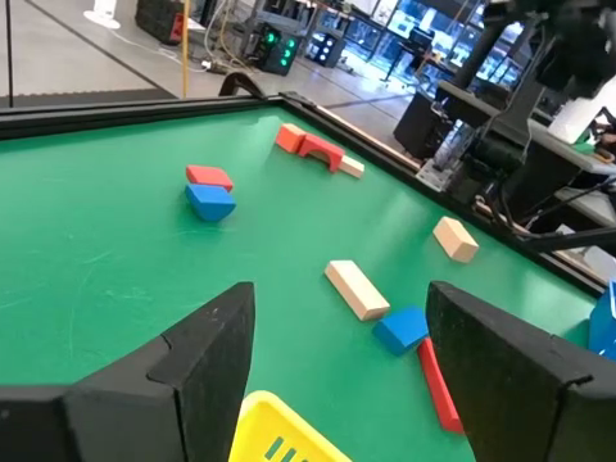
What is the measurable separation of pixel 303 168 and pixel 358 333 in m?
0.292

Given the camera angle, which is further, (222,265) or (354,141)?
(354,141)

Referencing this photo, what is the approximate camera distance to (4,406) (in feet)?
0.113

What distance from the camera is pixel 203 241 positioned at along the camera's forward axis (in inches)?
13.69

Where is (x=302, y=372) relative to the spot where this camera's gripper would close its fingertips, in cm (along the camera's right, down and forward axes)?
(-1.3, 7.5, 16.8)

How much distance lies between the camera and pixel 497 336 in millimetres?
74

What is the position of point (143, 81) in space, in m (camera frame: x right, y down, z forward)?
(-1.131, -1.024, 2.828)

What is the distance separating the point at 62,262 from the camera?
264 millimetres

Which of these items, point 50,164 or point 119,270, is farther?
point 50,164

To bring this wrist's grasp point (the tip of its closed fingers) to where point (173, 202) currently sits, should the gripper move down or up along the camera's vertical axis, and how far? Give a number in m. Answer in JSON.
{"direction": "up", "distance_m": 0.046}

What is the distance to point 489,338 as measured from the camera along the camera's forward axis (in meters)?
0.077

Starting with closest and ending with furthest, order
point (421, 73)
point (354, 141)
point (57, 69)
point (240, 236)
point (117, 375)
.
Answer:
1. point (117, 375)
2. point (240, 236)
3. point (354, 141)
4. point (57, 69)
5. point (421, 73)

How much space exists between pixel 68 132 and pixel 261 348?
283 mm

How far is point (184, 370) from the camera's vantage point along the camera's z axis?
6.3 cm

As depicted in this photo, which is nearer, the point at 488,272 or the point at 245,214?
the point at 245,214

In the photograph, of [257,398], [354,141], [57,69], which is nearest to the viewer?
[257,398]

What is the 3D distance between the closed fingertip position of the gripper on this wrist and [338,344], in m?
0.218

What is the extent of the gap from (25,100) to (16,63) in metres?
0.469

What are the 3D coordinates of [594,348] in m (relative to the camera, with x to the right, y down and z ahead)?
(0.338, 0.138, 0.488)

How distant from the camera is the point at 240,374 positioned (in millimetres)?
91

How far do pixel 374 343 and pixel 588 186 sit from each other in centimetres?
105.3

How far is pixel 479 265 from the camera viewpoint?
56.5 cm

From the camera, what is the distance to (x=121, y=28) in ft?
11.569

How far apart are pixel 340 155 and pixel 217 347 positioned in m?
0.542

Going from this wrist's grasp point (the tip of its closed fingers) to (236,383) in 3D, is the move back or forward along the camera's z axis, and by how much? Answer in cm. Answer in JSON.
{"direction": "back", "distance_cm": 2.2}

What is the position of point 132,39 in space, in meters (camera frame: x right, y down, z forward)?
(-1.473, -1.611, 3.461)

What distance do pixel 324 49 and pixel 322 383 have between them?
16.654 ft
